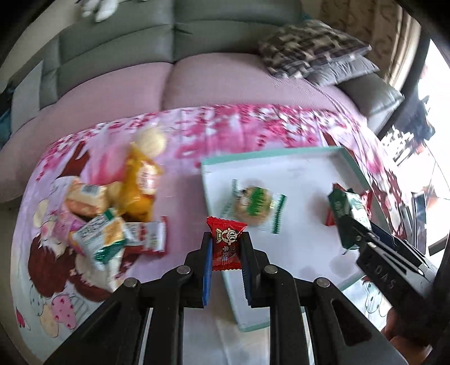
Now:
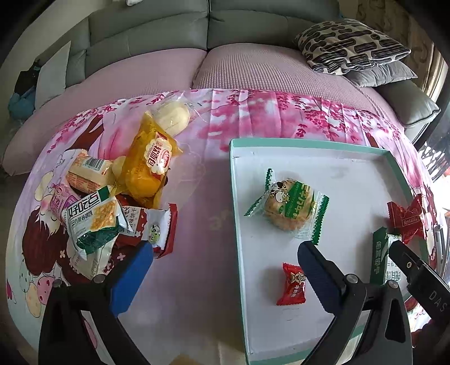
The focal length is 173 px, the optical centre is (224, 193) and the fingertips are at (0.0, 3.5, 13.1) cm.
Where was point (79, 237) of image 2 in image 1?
[95, 253]
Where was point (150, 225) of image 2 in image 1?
[149, 235]
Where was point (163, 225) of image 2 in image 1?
[159, 233]
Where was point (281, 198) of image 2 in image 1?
[245, 202]
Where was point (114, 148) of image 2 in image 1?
[104, 173]
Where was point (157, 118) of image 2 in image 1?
[140, 146]
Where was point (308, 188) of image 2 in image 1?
[267, 191]
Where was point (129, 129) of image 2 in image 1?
[114, 154]
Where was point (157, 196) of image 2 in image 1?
[150, 212]
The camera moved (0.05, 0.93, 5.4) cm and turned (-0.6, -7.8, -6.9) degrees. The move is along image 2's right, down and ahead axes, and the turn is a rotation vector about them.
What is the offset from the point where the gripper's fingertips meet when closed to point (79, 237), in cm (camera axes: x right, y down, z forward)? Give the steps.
In image 1: (95, 253)
Lens distortion: too large to triangulate
Depth by eye: about 10.9 cm
Right of the camera: about -12.8 cm
Down from the camera: about 3.9 cm
Offset = (right, down, depth) - fingertips = (-12.8, 3.9, 10.9) - (0.0, 3.5, 13.1) = (-12.8, 0.4, -2.2) cm
Between the fingers? no
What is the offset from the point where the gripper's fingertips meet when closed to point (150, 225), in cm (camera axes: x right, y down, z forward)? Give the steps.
In image 1: (149, 235)
Lens distortion: too large to triangulate
Depth by eye: about 14.9 cm
Right of the camera: about -6.9 cm
Down from the camera: about 3.0 cm
Offset = (right, down, depth) - fingertips = (-6.9, 3.0, 14.9) - (0.0, 3.5, 13.1) = (-6.9, -0.5, 1.8) cm
Between the fingers? no
